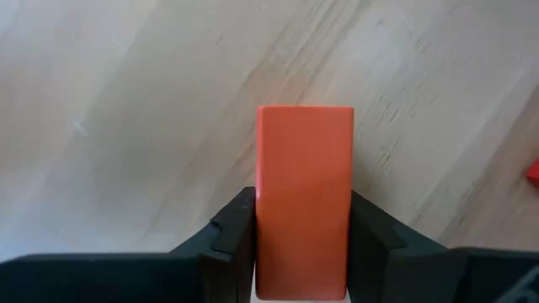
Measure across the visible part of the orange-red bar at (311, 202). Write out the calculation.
Actual size ≈ 2.8 cm
Edges: (256, 202), (349, 203)
Apparent size = √((349 − 256)² + (203 − 202)²) = 93 px
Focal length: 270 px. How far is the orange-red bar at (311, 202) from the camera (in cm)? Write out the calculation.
Depth = focal length × actual size ÷ apparent size = 270 × 2.8 ÷ 93 = 8.1 cm
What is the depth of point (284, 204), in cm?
8.2
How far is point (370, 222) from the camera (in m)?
0.075
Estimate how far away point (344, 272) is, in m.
0.084
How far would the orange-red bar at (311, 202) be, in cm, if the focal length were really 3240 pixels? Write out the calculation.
Depth = focal length × actual size ÷ apparent size = 3240 × 2.8 ÷ 93 = 97.5 cm
